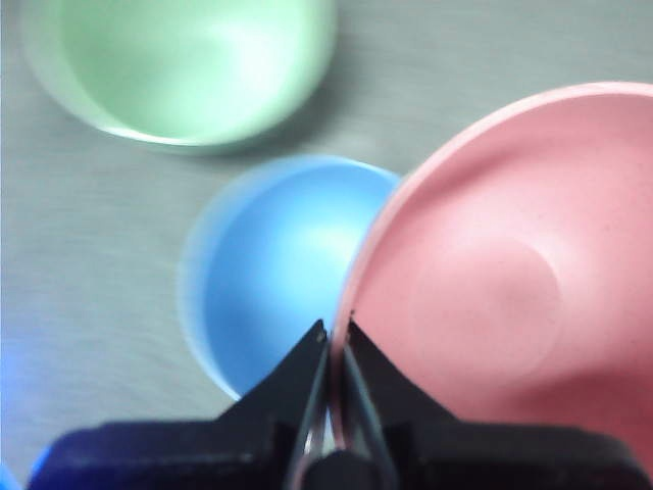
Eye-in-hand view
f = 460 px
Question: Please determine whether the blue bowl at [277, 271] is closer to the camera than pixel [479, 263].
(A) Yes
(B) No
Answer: (B) No

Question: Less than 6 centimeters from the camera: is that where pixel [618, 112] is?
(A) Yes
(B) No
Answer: (B) No

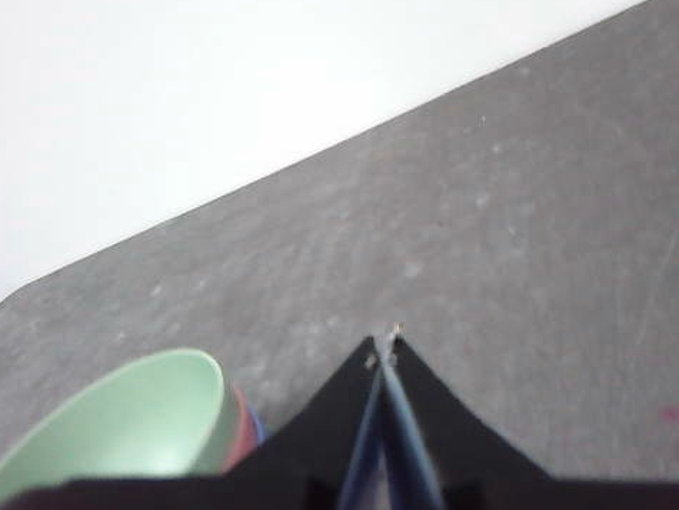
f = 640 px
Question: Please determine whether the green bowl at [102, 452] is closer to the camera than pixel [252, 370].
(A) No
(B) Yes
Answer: (B) Yes

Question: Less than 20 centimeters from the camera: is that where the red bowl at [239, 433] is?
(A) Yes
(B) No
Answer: (B) No

